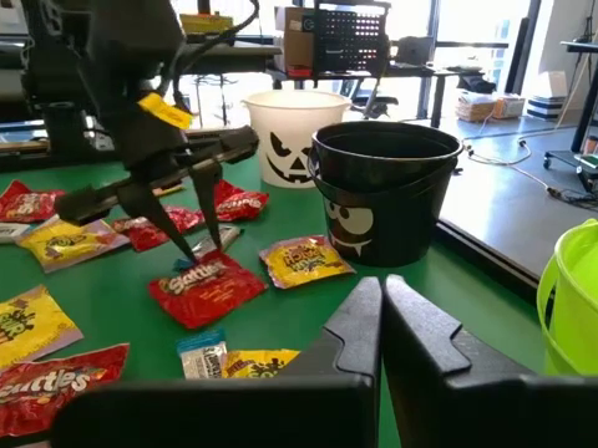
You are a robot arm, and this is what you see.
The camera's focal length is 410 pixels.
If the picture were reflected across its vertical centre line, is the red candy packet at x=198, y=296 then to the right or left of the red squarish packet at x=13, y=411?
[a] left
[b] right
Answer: [a] left
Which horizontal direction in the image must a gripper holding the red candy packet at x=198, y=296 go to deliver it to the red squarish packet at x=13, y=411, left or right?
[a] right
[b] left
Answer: [b] left
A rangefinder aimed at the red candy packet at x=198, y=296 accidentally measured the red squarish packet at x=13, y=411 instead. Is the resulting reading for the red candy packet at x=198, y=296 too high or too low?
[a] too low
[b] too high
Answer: [a] too low
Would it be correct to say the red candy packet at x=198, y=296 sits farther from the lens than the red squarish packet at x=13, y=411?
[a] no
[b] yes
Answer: [b] yes
